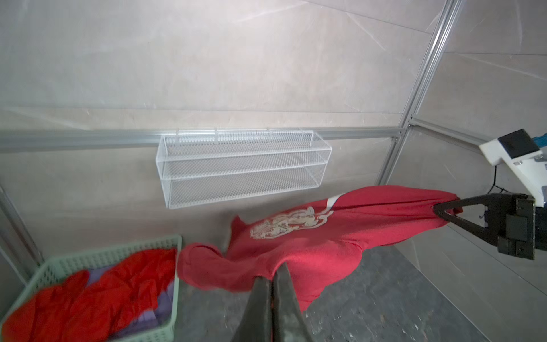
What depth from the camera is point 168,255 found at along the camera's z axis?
0.589 meters

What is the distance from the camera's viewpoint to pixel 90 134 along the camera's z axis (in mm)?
430

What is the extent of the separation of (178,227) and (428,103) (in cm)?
94.7

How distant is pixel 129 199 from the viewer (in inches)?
20.98

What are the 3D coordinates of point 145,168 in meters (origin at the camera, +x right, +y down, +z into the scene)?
(-0.341, 0.009, 0.511)

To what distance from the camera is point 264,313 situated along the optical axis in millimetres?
64

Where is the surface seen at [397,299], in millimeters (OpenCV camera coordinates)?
(403, 410, 620)

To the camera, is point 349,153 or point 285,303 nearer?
point 285,303

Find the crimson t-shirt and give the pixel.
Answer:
(310,246)

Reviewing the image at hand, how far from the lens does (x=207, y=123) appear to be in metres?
0.509

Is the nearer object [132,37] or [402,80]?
[132,37]

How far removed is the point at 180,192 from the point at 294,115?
38.0 cm

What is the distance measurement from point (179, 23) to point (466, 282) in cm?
107.6

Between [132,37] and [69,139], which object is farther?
[69,139]

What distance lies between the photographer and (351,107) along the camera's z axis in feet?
2.101

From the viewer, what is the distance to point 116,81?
407 mm

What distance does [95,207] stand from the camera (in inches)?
20.08

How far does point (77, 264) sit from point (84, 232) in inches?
3.99
